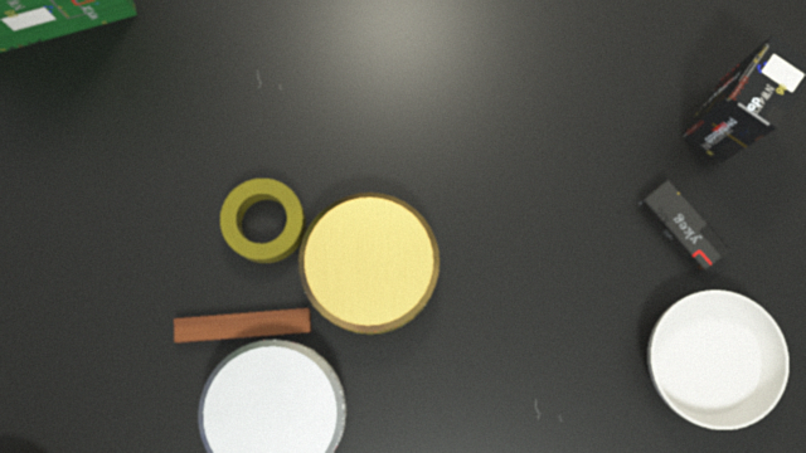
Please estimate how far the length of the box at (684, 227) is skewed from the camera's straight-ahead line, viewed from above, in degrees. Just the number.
40
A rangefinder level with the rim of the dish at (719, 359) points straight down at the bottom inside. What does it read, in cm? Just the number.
2.1
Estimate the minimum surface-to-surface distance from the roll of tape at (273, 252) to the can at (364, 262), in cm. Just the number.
0.5
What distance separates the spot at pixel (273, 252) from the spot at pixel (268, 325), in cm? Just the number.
4.6
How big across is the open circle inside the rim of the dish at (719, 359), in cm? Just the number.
7.9
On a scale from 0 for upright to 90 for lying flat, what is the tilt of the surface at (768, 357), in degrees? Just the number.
24
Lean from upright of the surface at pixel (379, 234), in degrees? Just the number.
90
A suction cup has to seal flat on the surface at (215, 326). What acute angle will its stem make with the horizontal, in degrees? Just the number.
90
